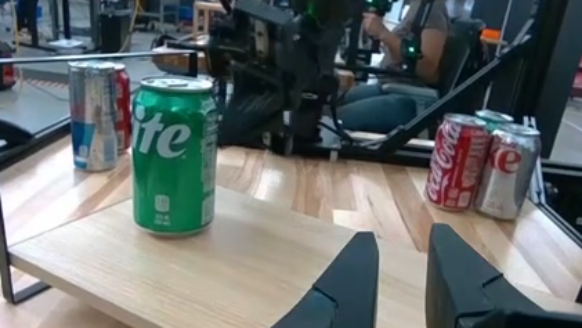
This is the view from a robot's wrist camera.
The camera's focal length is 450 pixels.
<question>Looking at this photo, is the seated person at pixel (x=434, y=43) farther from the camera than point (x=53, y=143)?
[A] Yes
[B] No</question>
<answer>A</answer>
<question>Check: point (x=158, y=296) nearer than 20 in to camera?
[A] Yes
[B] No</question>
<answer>A</answer>
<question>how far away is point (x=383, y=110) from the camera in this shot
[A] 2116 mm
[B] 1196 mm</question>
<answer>A</answer>
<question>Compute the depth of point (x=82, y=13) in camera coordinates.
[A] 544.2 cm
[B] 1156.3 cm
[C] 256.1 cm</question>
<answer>A</answer>
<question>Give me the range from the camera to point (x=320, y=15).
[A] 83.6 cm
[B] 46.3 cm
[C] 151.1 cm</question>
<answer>B</answer>
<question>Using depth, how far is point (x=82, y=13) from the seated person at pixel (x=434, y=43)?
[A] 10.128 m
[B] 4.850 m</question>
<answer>B</answer>
